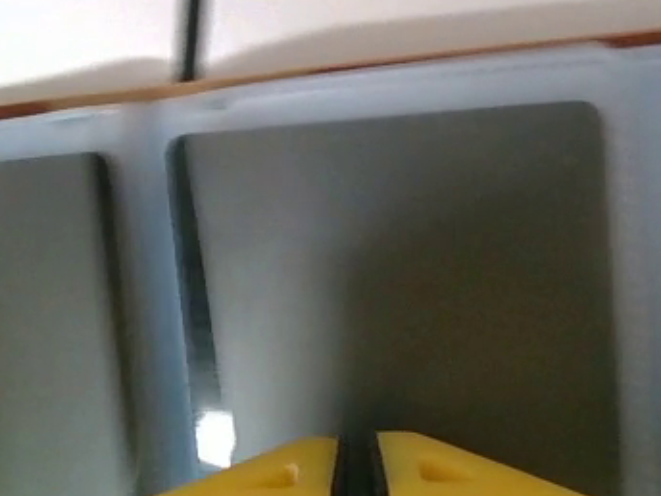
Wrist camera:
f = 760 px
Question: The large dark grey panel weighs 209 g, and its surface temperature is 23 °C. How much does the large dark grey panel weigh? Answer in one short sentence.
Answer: The large dark grey panel weighs 209 g.

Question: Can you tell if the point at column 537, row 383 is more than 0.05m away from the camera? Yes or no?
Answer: Yes

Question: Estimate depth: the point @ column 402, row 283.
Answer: Around 0.091m

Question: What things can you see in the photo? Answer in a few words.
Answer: Two dark grey flat panels, a pale frame, yellow gripper fingers

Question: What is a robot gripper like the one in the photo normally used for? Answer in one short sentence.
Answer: It is used for grasping and holding objects.

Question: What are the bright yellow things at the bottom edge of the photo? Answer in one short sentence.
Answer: They are the fingers of a gripper.

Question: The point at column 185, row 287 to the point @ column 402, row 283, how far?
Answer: Around 0.029m

